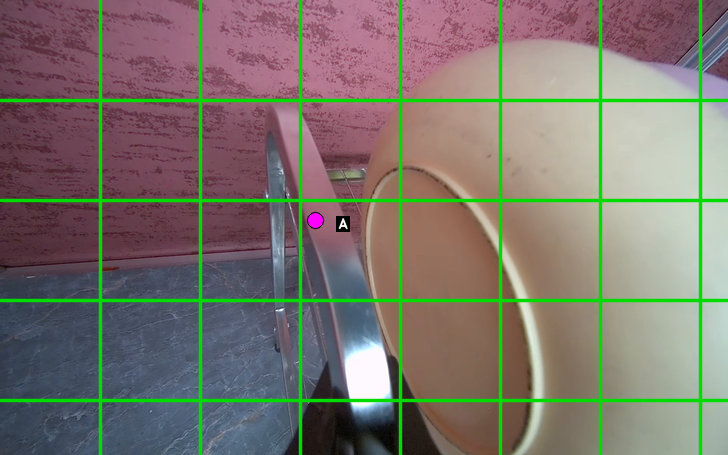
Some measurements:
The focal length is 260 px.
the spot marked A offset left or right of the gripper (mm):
13 to the left
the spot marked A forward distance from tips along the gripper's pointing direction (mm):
8
